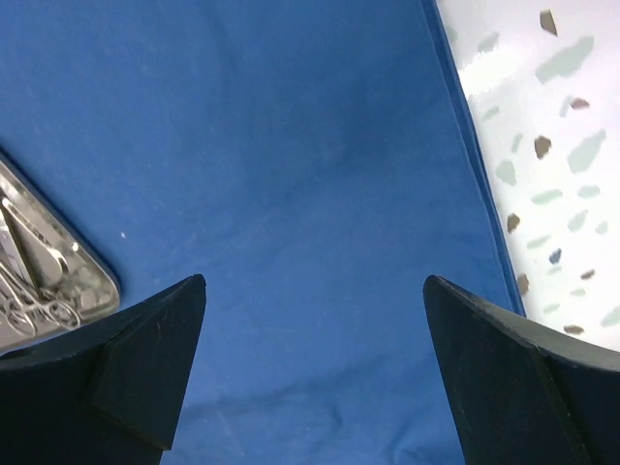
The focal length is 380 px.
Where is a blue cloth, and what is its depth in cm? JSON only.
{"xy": [278, 149], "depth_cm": 21.3}
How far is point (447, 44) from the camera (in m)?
0.181
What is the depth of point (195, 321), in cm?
13.6
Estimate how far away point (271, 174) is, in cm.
22.2
